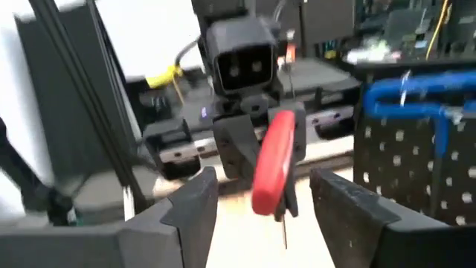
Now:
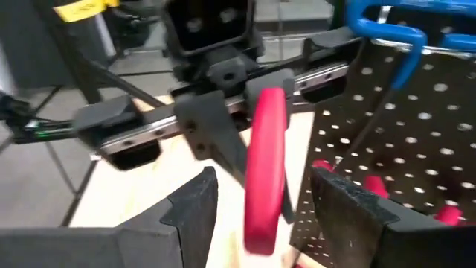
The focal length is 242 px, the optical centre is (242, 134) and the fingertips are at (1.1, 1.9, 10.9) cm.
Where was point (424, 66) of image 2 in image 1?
[457, 129]
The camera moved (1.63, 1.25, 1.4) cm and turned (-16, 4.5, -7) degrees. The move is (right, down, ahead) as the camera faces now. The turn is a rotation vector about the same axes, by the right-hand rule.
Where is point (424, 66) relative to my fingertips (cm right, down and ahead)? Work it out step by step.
In image 1: (457, 129)
Lens distortion: small, but the point shifts too little to triangulate reliably
Estimated depth: about 17.0 cm
Right of the camera: about 13.0 cm
Down from the camera: about -4.9 cm
Offset = (right, down, depth) - fingertips = (13.0, -4.9, 17.0) - (1.1, 1.9, 10.9) = (11.9, -6.8, 6.1) cm
Between the fingers? no
